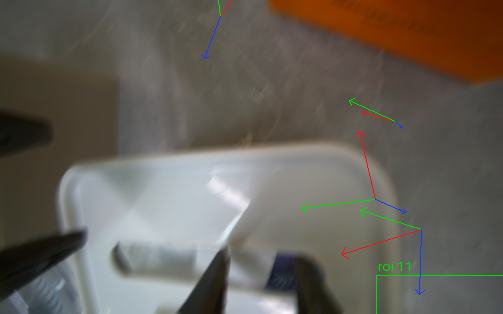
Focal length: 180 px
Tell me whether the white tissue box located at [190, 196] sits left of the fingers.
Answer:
yes
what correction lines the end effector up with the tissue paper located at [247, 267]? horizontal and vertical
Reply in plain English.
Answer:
Relative to where the gripper currently aims, the tissue paper located at [247, 267] lies 0.006 m left and 0.016 m down.
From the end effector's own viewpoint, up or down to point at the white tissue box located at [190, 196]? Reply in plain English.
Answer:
To point straight at the white tissue box located at [190, 196], the robot's hand shifts in its camera picture up.
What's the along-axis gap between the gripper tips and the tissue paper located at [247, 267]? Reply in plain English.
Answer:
The approach-axis offset between the TCP and the tissue paper located at [247, 267] is 0.005 m.
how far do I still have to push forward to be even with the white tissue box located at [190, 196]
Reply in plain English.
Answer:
The gripper's remaining advance to be level with the white tissue box located at [190, 196] is 0.022 m.
